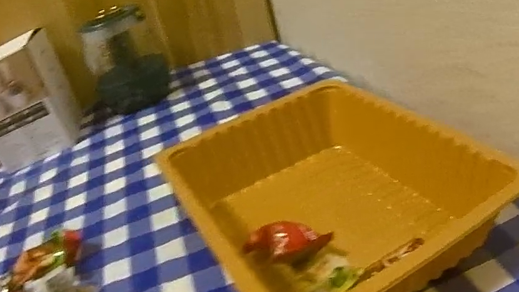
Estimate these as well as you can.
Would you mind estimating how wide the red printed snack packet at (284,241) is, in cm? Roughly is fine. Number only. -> 3
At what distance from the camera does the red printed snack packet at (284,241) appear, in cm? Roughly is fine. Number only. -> 35
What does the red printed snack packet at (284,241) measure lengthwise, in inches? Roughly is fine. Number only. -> 2
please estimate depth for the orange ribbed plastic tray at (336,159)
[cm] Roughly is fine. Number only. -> 47
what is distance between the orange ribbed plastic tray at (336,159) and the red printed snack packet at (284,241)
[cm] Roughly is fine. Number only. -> 16
